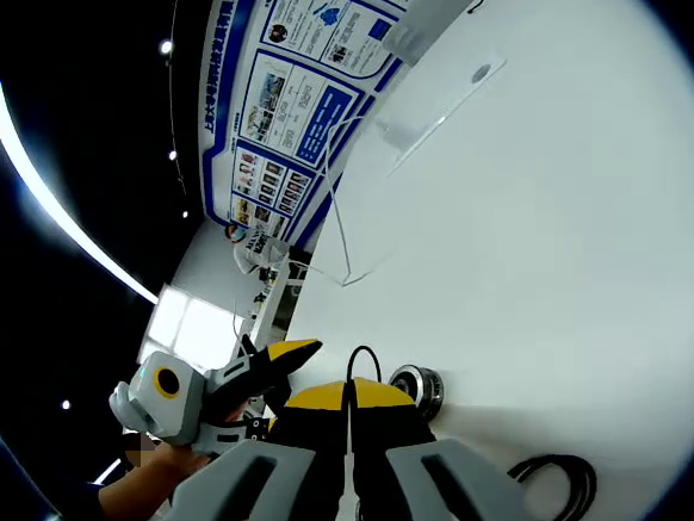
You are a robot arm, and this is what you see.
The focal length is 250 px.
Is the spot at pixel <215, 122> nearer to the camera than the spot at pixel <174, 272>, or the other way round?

The spot at pixel <215, 122>.

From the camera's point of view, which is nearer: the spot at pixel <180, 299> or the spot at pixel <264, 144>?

The spot at pixel <264, 144>.

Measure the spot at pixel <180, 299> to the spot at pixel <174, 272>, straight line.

About 0.50 meters.

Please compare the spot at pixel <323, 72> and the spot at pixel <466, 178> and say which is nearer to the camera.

The spot at pixel <466, 178>.

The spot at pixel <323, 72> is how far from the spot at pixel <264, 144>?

About 1.13 meters.

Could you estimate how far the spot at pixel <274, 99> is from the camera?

About 1.96 meters.

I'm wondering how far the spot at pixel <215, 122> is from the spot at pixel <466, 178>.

About 2.99 meters.

